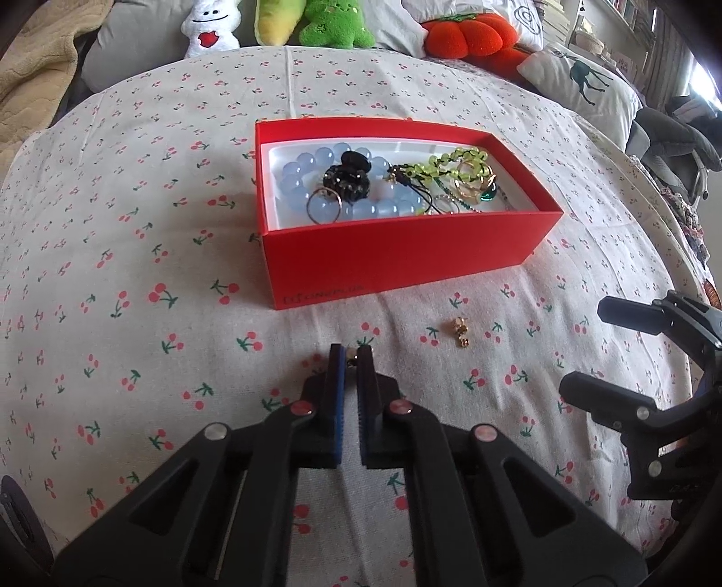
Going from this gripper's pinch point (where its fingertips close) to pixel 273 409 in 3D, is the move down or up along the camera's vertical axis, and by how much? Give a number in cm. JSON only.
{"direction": "down", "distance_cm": 1.9}

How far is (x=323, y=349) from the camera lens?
128 millimetres

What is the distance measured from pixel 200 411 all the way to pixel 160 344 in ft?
0.129

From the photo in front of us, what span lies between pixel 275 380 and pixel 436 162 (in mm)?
149

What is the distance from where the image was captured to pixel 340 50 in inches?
12.22

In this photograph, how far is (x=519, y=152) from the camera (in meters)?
0.287

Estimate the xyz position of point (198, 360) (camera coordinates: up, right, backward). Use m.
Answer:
(-0.035, -0.070, -0.112)

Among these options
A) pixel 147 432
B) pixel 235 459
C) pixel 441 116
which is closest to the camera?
pixel 235 459

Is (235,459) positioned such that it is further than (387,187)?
No

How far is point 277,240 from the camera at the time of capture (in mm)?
96

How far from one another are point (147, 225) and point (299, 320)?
12.5 centimetres

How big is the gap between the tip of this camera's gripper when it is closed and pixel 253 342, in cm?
4.6

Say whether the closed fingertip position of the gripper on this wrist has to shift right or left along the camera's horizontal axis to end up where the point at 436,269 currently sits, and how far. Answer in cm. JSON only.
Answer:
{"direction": "right", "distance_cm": 4.8}

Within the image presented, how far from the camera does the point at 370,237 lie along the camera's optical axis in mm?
109

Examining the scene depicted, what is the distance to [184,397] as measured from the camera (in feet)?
0.332

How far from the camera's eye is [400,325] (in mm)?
141

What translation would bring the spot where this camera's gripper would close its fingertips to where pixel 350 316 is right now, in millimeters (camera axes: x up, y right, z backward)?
(19, 1, -10)

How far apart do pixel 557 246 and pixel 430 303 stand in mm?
151

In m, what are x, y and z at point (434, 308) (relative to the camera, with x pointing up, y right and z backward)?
(-0.013, 0.048, -0.149)

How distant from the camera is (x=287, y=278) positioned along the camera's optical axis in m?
0.117

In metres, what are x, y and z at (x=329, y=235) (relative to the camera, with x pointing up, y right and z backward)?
(0.018, -0.007, -0.102)

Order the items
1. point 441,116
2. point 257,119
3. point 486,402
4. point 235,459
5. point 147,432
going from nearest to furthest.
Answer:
point 235,459 < point 147,432 < point 486,402 < point 257,119 < point 441,116

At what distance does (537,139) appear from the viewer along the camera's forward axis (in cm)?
33.8

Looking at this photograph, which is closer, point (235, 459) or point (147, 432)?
point (235, 459)

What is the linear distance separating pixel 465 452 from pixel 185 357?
120 mm

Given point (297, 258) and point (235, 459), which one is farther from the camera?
point (297, 258)

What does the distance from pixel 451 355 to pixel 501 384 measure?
1.34 inches
